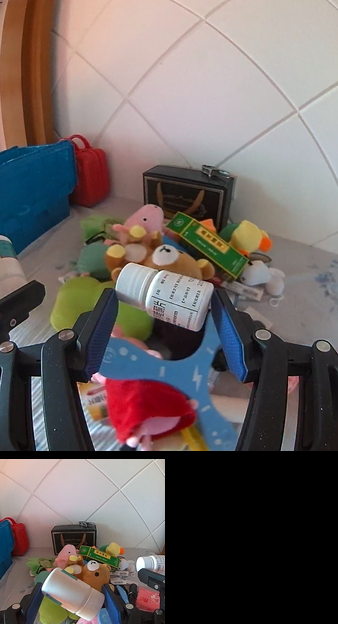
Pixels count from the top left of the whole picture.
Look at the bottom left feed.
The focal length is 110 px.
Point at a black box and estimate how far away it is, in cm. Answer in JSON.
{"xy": [73, 539], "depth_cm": 66.2}
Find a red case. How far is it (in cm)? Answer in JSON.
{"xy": [18, 538], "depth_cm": 68.3}
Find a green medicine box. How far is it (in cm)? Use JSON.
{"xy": [98, 558], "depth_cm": 47.9}
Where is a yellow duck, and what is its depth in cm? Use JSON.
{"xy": [114, 549], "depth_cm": 52.0}
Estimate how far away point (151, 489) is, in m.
0.511
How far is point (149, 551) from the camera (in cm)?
71.9
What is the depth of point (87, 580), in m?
0.351
